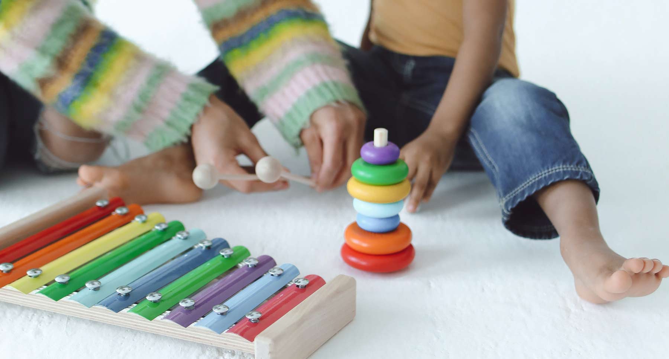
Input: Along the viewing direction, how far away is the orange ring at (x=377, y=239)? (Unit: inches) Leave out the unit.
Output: 40.5
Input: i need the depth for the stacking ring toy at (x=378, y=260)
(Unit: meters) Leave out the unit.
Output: 1.028
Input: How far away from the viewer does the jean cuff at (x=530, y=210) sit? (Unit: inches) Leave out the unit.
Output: 42.9
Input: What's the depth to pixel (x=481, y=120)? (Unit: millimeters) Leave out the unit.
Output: 1163
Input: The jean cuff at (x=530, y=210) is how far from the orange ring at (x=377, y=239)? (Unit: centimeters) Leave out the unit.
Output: 18.0
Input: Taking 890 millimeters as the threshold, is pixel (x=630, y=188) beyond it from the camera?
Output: yes
